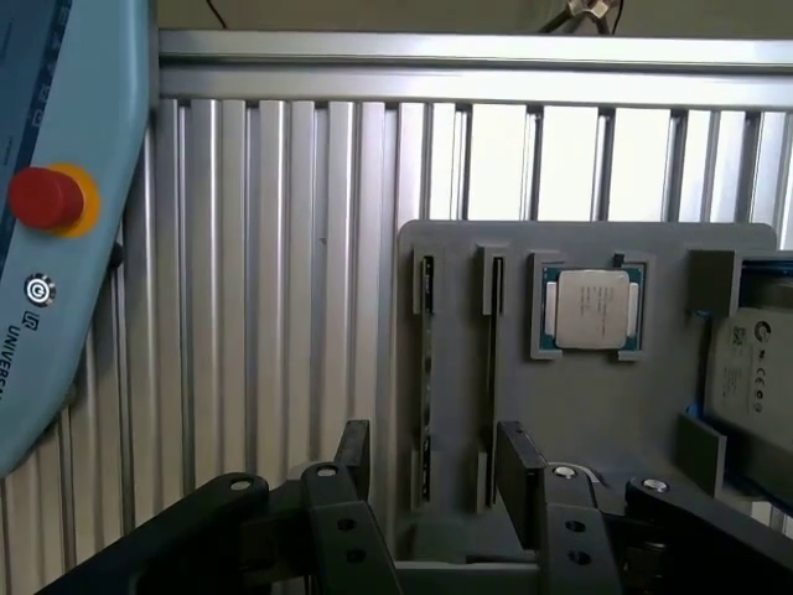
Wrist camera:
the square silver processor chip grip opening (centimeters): 3.8
